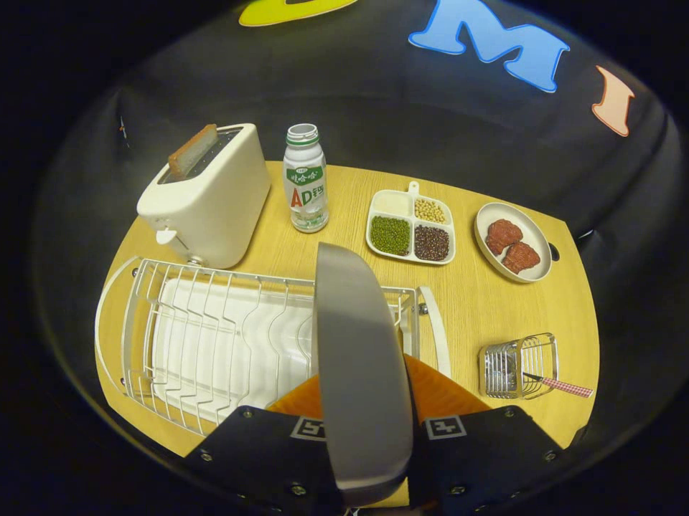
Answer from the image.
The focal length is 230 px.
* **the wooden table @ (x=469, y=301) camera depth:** 0.333 meters
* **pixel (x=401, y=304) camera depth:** 0.297 meters
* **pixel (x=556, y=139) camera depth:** 0.321 meters
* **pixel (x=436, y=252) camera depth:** 0.365 meters
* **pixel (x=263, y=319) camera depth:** 0.298 meters
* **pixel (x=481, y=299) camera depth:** 0.335 meters
